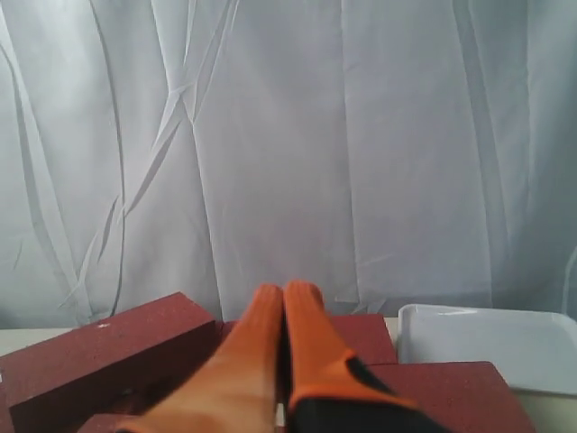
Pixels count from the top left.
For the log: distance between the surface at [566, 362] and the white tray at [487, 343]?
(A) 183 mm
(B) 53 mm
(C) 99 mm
(C)
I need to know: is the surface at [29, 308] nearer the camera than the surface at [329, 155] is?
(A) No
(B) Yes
(A)
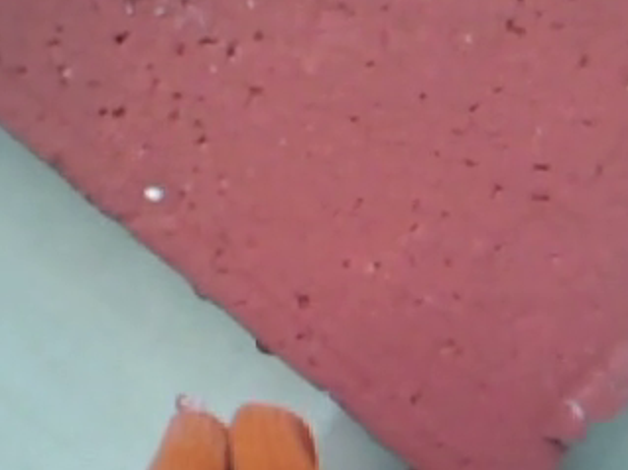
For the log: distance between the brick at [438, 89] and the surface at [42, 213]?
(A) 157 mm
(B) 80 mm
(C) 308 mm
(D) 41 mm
(B)
